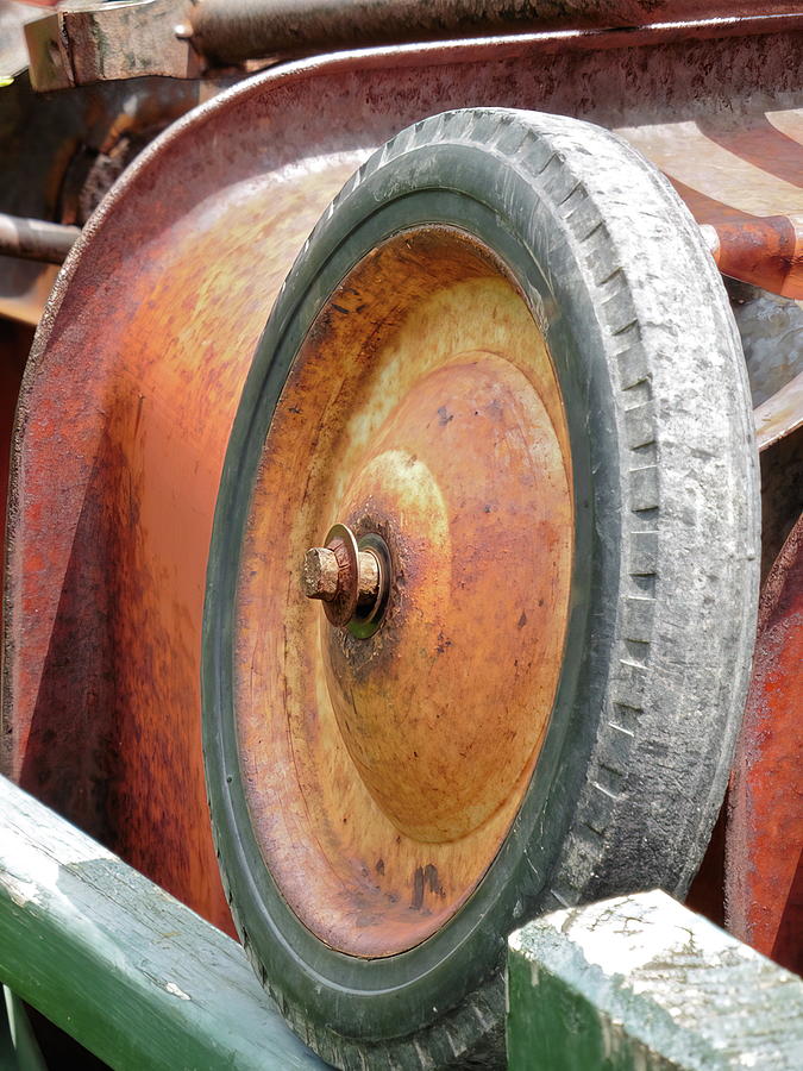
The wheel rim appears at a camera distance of 534 mm.
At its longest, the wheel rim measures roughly 185 mm.
